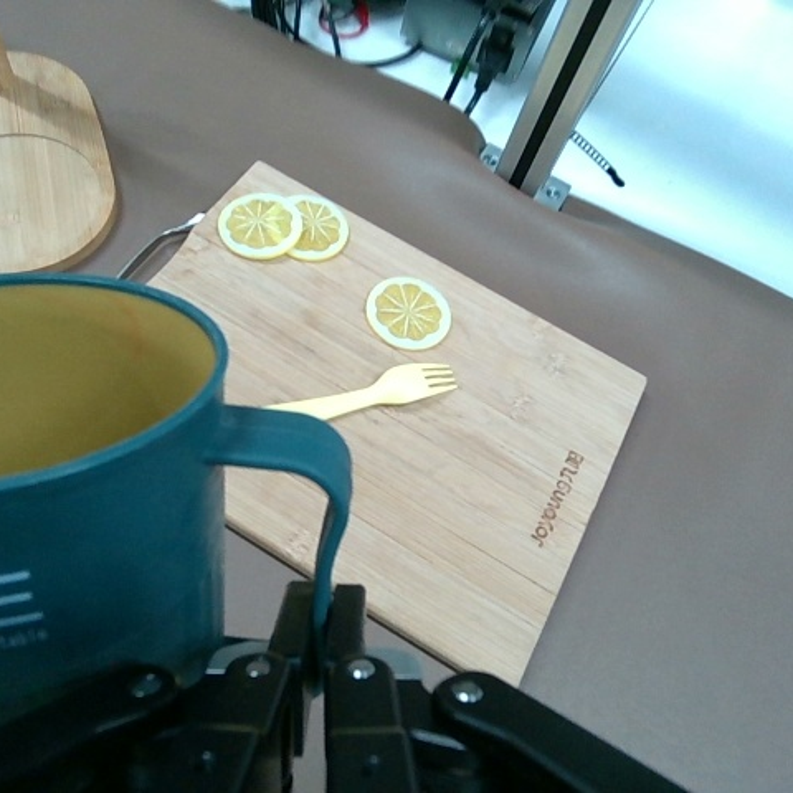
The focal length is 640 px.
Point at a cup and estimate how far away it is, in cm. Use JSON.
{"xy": [35, 430], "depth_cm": 13.1}
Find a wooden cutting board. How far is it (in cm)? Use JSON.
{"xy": [479, 479], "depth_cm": 39.7}
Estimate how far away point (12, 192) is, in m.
0.450
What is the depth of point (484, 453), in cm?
40.6
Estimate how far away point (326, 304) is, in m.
0.437
